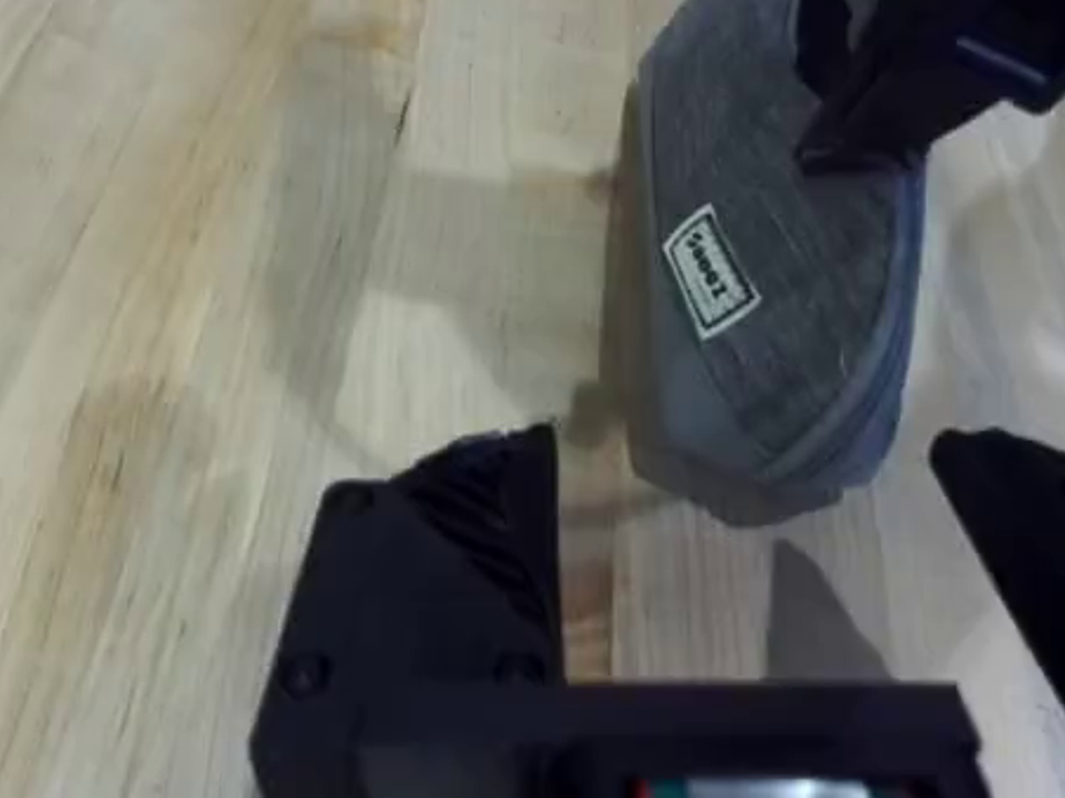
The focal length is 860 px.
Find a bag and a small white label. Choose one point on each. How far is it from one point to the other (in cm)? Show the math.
Bag: at (785, 304), depth ≈ 23.0 cm
Small white label: at (705, 267), depth ≈ 25.0 cm
Gap across the image ≈ 2.2 cm
Depth gap = 25.0 - 23.0 = 2.0 cm
Distance = √(gap across the image² + depth gap²) = √(2.2² + 2.0²) = 3.0 cm
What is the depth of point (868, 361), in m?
0.214
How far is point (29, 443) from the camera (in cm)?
24.2
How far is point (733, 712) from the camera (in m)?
0.088
